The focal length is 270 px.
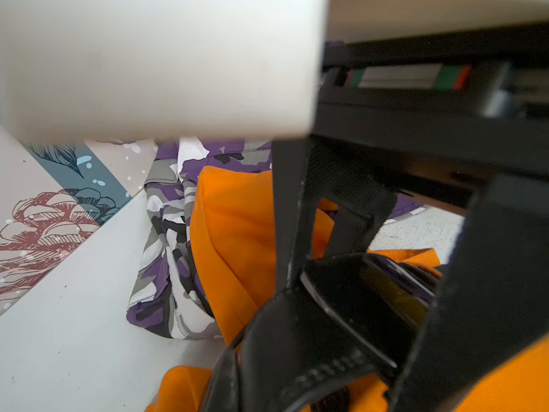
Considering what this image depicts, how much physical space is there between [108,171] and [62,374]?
362 mm

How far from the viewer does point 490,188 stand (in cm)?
5.3

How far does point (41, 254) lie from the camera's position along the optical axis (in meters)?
0.48

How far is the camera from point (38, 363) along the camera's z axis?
13.65 inches

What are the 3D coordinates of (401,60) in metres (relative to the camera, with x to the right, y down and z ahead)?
(0.031, -0.034, 0.073)

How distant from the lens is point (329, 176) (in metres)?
0.10

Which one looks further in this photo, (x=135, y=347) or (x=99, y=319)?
(x=99, y=319)

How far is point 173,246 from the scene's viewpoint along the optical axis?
317 millimetres

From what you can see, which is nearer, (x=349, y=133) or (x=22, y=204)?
(x=349, y=133)

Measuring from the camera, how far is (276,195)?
9.9 cm

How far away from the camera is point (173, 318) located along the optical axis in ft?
1.02

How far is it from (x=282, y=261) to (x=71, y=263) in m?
0.54

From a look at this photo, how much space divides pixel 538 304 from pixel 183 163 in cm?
47.3

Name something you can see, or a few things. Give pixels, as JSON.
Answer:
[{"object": "belt", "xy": [322, 373]}]

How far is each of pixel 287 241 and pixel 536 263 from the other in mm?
60

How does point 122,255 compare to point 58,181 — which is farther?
point 58,181

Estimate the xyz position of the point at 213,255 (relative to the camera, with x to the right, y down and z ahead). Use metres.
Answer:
(-0.066, 0.049, 0.285)

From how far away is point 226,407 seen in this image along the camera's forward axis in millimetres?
67
